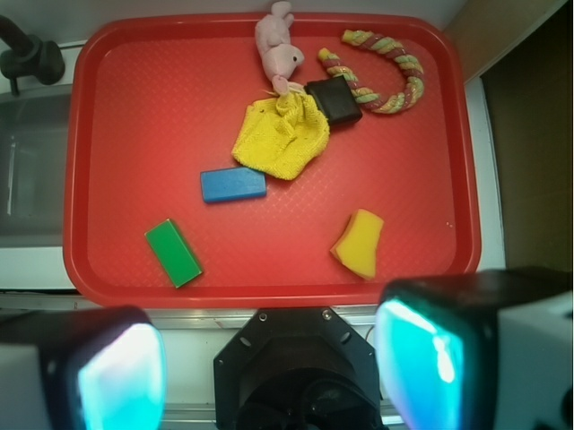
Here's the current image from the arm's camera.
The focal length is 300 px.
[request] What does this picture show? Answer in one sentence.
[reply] A gripper is held over a red tray with a pink stuffed toy, a yellow cloth, a twisted rope, and blue, green, black and yellow objects on it.
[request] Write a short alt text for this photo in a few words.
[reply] Gripper above assorted objects on a red tray
[request] depth from camera for the point at [325, 24]
In cm, please. No need to be exact. Just the number.
[reply] 30
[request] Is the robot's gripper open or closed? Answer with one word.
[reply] Open
